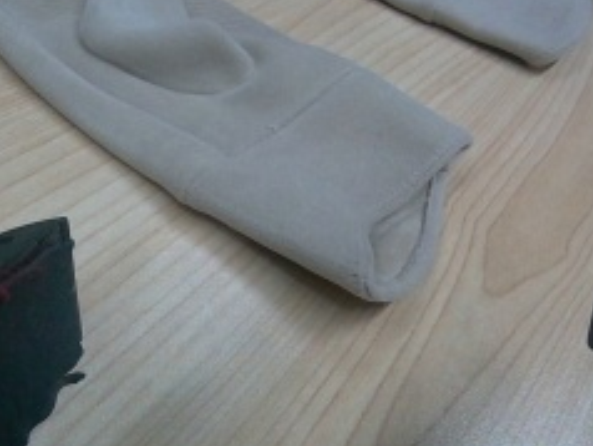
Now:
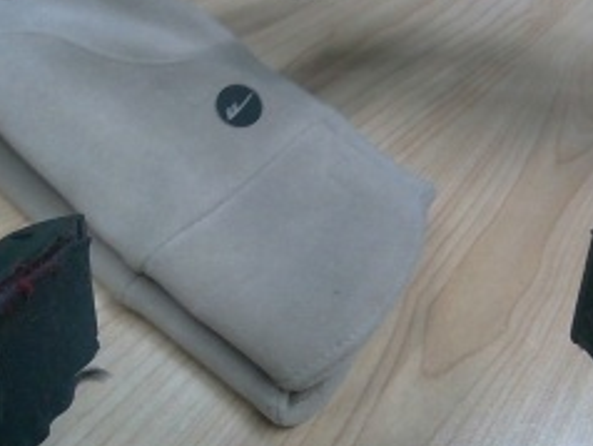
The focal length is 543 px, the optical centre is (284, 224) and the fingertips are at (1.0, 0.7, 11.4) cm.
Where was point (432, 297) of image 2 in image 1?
[490, 221]
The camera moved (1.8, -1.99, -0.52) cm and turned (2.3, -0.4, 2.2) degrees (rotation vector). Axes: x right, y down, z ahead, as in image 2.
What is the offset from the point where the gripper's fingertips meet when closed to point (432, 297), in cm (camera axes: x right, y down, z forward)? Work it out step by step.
Match in image 1: (490, 221)
Lens distortion: small
Corrected for the turn = (490, 221) rotated by (-2.3, 0.4, -2.2) degrees = (495, 235)
Disparity in x = 495 - 432 = 63 px
Pixels from centre = 495 - 284 = 211 px
Depth = (focal length * move right - pixels from centre * move ahead) / disparity = (543 * 1.8 - 211 * (-0.52)) / 63 = (977.4 - (-109.72)) / 63 = 1087.12 / 63 = 17.3 cm
Right of the camera = (x - centre x) * depth / focal length = (432 - 284) * 17.3 / 543 = 4.7 cm
Down from the camera = (y - centre y) * depth / focal length = (297 - 224) * 17.3 / 543 = 2.3 cm
From the fingertips = (right, down, depth) - fingertips = (4.7, 2.3, 17.3) - (1.0, 0.7, 11.4) = (3.7, 1.6, 5.9) cm
Would closing now pinch that exact spot? no
